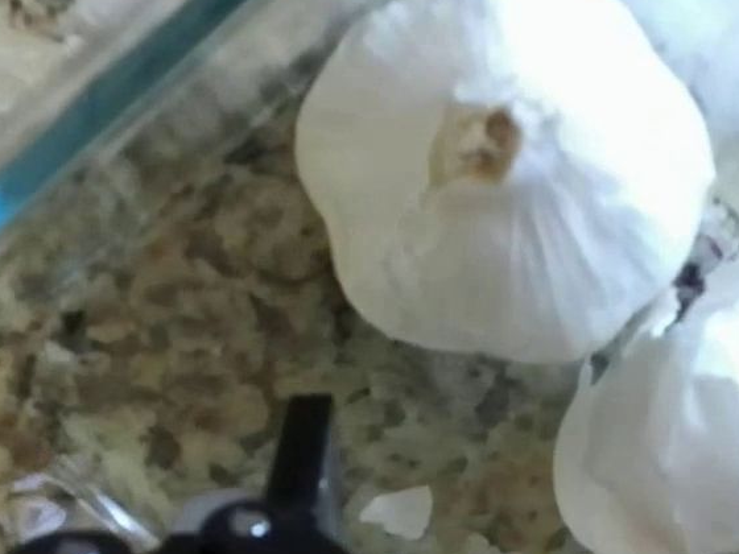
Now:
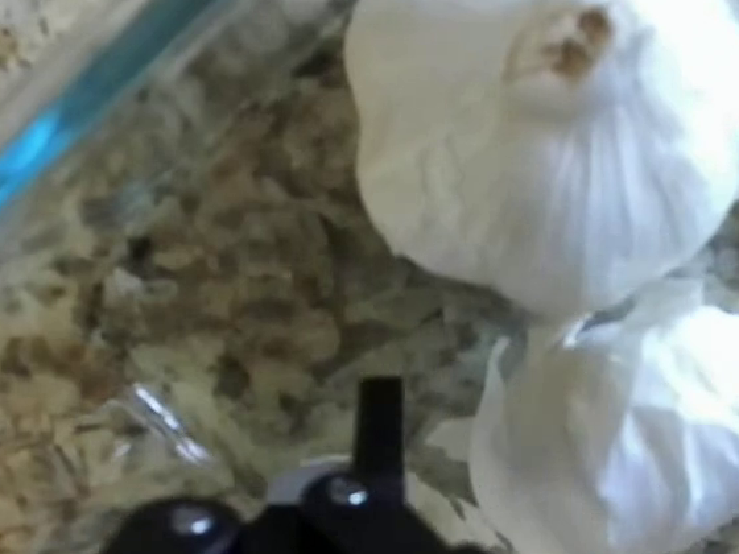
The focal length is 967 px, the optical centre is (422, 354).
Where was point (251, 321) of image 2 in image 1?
[182, 393]
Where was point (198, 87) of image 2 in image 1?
[133, 170]
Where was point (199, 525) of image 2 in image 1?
on the gripper
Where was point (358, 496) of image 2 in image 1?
on the gripper
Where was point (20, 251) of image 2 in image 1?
out of view
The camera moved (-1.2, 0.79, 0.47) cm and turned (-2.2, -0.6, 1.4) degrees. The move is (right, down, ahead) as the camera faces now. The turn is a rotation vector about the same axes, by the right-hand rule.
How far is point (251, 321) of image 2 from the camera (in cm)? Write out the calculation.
In image 1: (182, 393)
Lens distortion: small
With the camera's turn undone = (182, 393) rotated by (2.2, 0.6, -1.4) degrees = (194, 362)
Disparity in x = 194 − 251 = -57 px
Pixels from centre = 194 − 422 = -228 px
Depth = (focal length × move right − pixels from centre × move ahead) / disparity = (967 × (-1.2) − (-228) × 0.47) / (-57) = (-1160.4 − (-107.16)) / (-57) = -1053.24 / (-57) = 18.5 cm
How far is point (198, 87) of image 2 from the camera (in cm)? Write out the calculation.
In image 1: (133, 170)
Lens distortion: small
With the camera's turn undone = (133, 170) rotated by (2.2, 0.6, -1.4) degrees = (137, 139)
Disparity in x = 137 − 198 = -61 px
Pixels from centre = 137 − 422 = -285 px
Depth = (focal length × move right − pixels from centre × move ahead) / disparity = (967 × (-1.2) − (-285) × 0.47) / (-61) = (-1160.4 − (-133.95)) / (-61) = -1026.45 / (-61) = 16.8 cm
